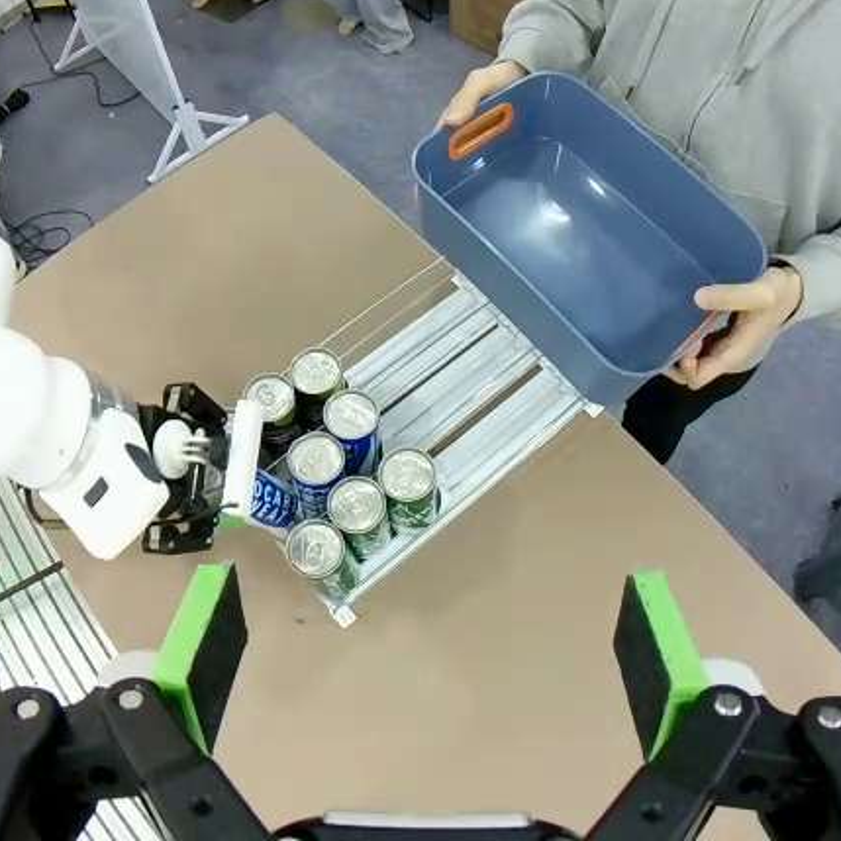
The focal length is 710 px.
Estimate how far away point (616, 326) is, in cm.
62.2
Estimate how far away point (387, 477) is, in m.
0.621
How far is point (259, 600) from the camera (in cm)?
71.3
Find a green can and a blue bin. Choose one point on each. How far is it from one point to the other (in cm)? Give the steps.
Green can: pixel (406, 473), depth ≈ 62.2 cm
Blue bin: pixel (563, 212), depth ≈ 67.1 cm
Offset across the image ≈ 29.2 cm
Depth offset = 67.1 − 62.2 = 4.9 cm
Distance = √(offset across the image² + depth offset²) = √(29.2² + 4.9²) = 29.6 cm
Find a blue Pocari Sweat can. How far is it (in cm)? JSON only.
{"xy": [349, 410], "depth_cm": 64.9}
